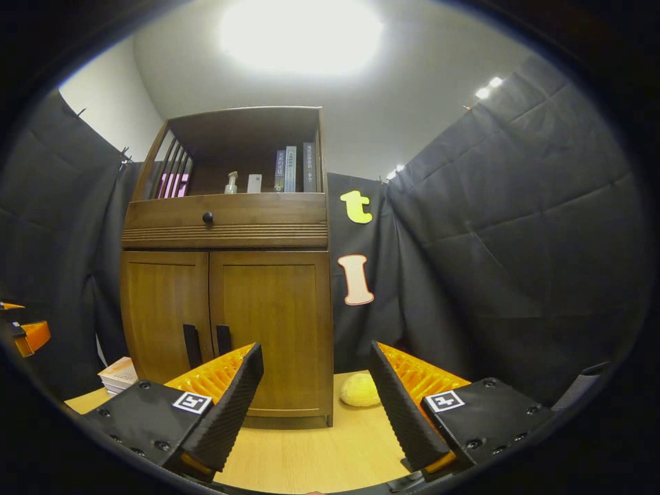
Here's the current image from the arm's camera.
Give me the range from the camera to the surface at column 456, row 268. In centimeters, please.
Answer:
about 82.6 centimeters
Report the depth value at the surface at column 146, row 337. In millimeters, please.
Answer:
about 357 millimeters
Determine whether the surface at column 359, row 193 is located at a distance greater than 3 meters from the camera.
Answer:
no
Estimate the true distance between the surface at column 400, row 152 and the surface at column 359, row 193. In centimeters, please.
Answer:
about 59.5 centimeters
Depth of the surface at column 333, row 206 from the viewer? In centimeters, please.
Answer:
about 146.5 centimeters
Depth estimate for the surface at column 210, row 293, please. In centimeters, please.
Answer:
about 42.1 centimeters
